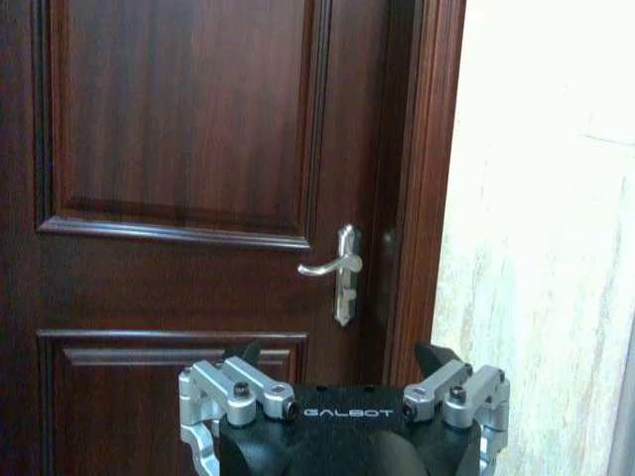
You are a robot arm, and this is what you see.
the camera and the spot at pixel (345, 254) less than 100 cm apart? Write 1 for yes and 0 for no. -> 1
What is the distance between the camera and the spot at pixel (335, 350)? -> 61.7 cm
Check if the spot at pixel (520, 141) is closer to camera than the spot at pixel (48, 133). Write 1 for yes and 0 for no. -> 0
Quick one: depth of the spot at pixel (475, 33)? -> 53.4 cm
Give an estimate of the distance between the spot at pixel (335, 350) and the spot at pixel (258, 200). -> 25.6 cm
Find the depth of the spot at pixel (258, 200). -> 56.6 cm
